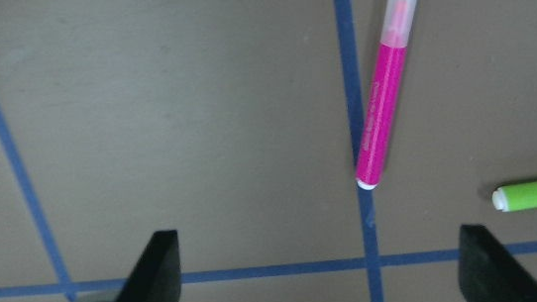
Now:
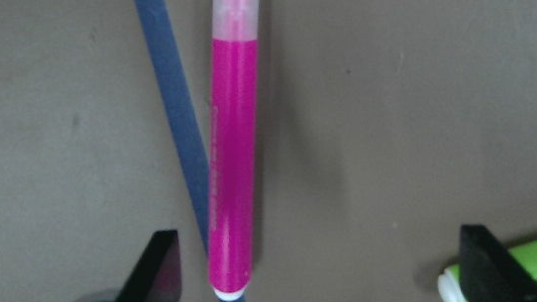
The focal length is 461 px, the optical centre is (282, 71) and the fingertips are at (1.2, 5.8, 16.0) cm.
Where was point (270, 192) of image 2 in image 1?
[399, 133]
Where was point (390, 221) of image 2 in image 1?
[469, 156]
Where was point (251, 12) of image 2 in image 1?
[406, 31]
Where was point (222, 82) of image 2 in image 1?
[382, 69]
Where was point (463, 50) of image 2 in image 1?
[532, 59]
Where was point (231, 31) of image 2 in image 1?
[394, 41]
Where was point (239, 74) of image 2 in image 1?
[393, 66]
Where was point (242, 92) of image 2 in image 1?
[393, 75]
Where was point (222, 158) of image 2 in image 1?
[376, 111]
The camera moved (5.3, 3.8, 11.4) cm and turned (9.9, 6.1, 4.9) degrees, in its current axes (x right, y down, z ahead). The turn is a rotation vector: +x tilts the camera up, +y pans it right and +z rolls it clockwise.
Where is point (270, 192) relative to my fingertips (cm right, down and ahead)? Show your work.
Same point in image 1: (399, 133)
Lens distortion: small
Corrected for the turn = (399, 133) rotated by (-9.9, -6.1, -4.9) degrees = (360, 206)
Disparity in x = 360 - 270 = 90 px
Pixels from centre = 360 - 282 = 78 px
Depth = (focal length × move right - pixels from centre × move ahead) / disparity = (461 × 5.3 - 78 × 11.4) / 90 = (2443.3 - 889.2) / 90 = 1554.1 / 90 = 17.3 cm
Right of the camera = (x - centre x) × depth / focal length = (270 - 282) × 17.3 / 461 = -0.5 cm
Down from the camera = (y - centre y) × depth / focal length = (192 - 71) × 17.3 / 461 = 4.5 cm
From the fingertips = (right, down, depth) - fingertips = (-0.5, 4.5, 17.3) - (1.2, 5.8, 16.0) = (-1.7, -1.3, 1.3) cm
Between the fingers? maybe
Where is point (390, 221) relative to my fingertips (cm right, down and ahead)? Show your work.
Same point in image 1: (469, 156)
Lens distortion: small
Corrected for the turn = (469, 156) rotated by (-9.9, -6.1, -4.9) degrees = (431, 222)
Disparity in x = 431 - 390 = 41 px
Pixels from centre = 431 - 282 = 149 px
Depth = (focal length × move right - pixels from centre × move ahead) / disparity = (461 × 5.3 - 149 × 11.4) / 41 = (2443.3 - 1698.6) / 41 = 744.7 / 41 = 18.2 cm
Right of the camera = (x - centre x) × depth / focal length = (390 - 282) × 18.2 / 461 = 4.3 cm
Down from the camera = (y - centre y) × depth / focal length = (221 - 71) × 18.2 / 461 = 5.9 cm
From the fingertips = (right, down, depth) - fingertips = (4.3, 5.9, 18.2) - (1.2, 5.8, 16.0) = (3.1, 0.1, 2.2) cm
Between the fingers? no
